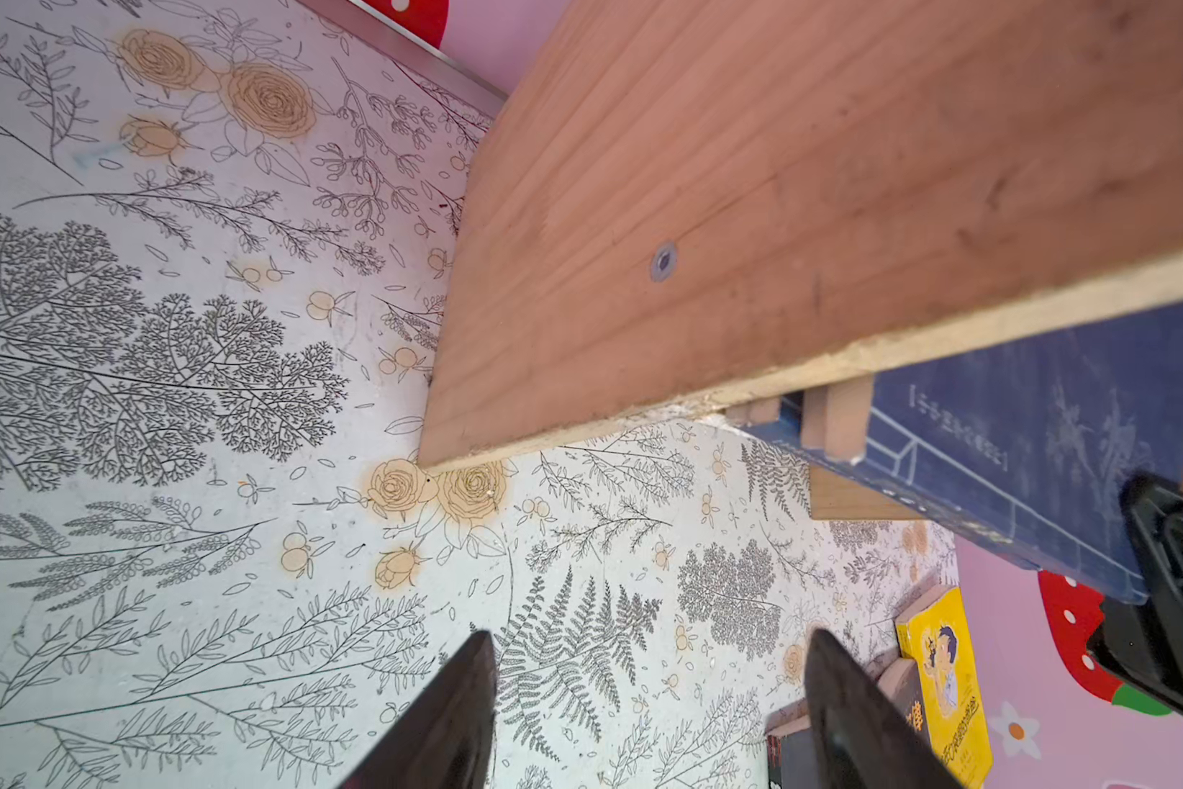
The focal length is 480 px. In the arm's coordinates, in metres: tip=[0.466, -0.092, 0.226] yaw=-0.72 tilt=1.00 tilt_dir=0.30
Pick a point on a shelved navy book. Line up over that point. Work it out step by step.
Shelved navy book: at (1012, 433)
Where the gripper would land: (396, 590)
Offset right in the picture ~ 0.084 m
Offset up in the picture ~ 0.043 m
Picture right, in the arm's axes = (cos(yaw), sin(yaw)) = (cos(-0.72), sin(-0.72)) = (0.752, -0.659)
Picture up, in the arm's axes = (-sin(yaw), cos(yaw)) = (0.659, 0.752)
Move = offset right * picture right + offset up * picture up = 0.084 * (0.752, -0.659) + 0.043 * (0.659, 0.752) = (0.092, -0.023) m
Target = tip + move = (0.466, -0.092) + (0.092, -0.023) = (0.558, -0.115) m
Distance to move = sqrt(0.092**2 + (-0.023)**2) = 0.095 m
Already lined up (within 0.02 m)? 0.095 >= 0.02, so no
